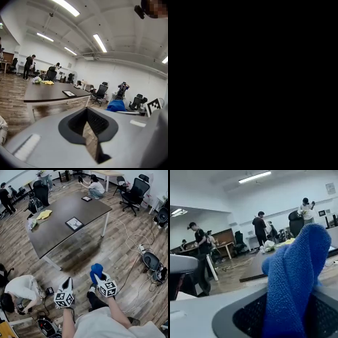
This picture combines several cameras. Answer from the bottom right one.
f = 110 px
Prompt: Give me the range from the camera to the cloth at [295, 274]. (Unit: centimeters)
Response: Approx. 7.8 centimeters

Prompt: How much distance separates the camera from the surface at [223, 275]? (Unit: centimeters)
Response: Approx. 347.6 centimeters

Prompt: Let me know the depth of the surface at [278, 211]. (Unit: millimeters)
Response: Approx. 4673 millimeters

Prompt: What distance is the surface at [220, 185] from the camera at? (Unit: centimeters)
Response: Approx. 430.3 centimeters

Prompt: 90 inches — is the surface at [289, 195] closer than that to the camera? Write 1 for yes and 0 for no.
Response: 0

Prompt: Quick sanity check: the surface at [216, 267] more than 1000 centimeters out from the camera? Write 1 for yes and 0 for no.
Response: 0

